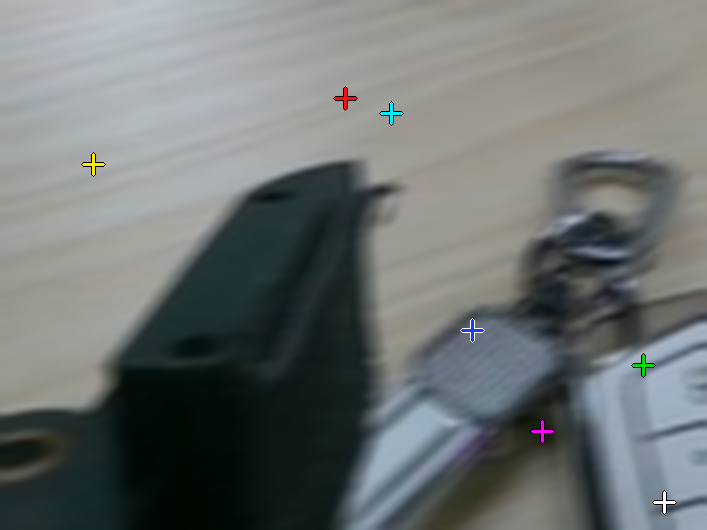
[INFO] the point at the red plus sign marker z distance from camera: 21 centimetres.
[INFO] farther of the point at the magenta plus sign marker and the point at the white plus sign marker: The point at the magenta plus sign marker.
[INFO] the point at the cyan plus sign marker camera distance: 21 centimetres.
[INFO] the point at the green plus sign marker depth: 15 centimetres.
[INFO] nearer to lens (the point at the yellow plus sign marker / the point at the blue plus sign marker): The point at the blue plus sign marker.
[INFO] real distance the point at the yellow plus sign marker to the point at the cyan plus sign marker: 5 centimetres.
